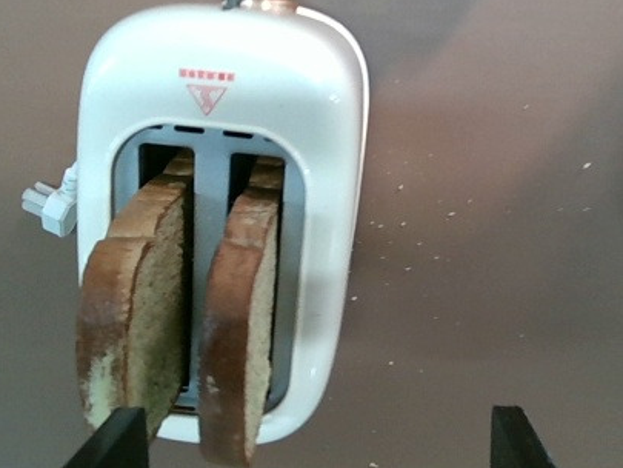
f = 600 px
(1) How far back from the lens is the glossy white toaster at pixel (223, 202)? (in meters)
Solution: 0.279
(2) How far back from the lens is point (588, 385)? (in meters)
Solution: 0.477
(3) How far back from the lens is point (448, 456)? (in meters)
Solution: 0.511
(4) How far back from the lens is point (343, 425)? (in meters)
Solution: 0.508
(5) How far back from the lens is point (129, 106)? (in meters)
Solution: 0.263
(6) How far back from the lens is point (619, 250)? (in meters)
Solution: 0.434
